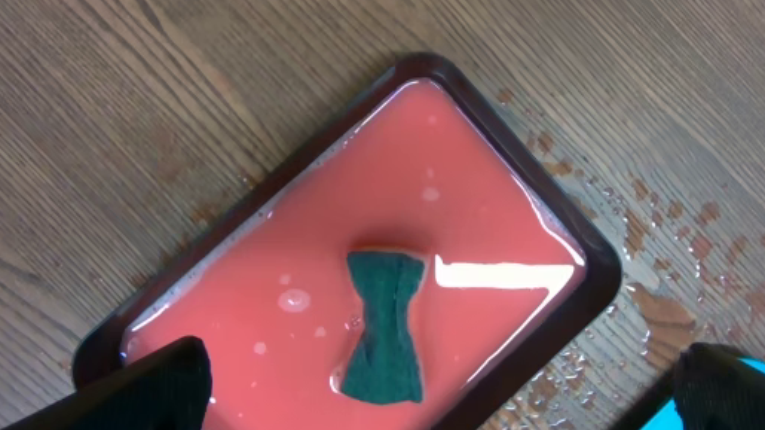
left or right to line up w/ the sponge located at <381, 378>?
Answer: Easy: left.
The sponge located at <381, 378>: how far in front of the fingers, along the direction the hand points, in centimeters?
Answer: Roughly 13.3 cm ahead of the tips.
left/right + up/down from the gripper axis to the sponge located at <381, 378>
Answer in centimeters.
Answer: The gripper should go 3.6 cm to the left and 14.8 cm down.
